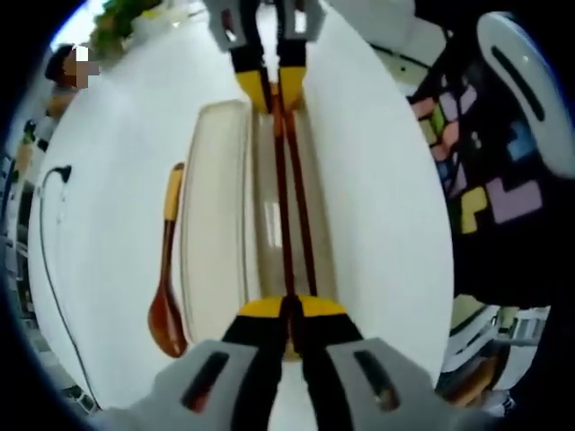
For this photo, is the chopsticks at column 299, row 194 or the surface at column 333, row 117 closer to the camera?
chopsticks at column 299, row 194
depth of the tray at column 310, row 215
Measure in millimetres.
147
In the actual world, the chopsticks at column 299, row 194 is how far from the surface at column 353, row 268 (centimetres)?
7.4
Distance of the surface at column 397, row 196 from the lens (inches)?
6.2
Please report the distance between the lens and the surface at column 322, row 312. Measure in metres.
0.083
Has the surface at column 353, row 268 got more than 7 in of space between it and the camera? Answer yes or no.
No
